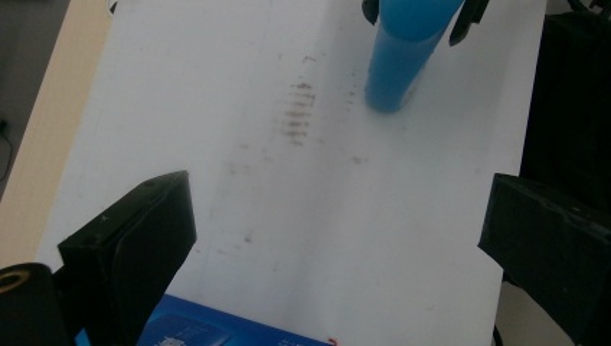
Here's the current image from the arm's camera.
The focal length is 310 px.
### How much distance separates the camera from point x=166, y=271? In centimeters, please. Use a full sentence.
From the viewpoint of this photo, point x=166, y=271 is 8.0 cm away.

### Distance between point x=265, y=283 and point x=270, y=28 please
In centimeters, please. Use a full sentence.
The distance from point x=265, y=283 to point x=270, y=28 is 29.1 cm.

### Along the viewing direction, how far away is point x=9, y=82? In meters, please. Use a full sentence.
The depth of point x=9, y=82 is 1.332 m.

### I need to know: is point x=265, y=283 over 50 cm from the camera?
nope

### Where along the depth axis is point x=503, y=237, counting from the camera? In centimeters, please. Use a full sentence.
Point x=503, y=237 has a depth from the camera of 8.4 cm.

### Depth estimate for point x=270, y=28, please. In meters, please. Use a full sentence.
The camera sees point x=270, y=28 at a depth of 0.370 m.

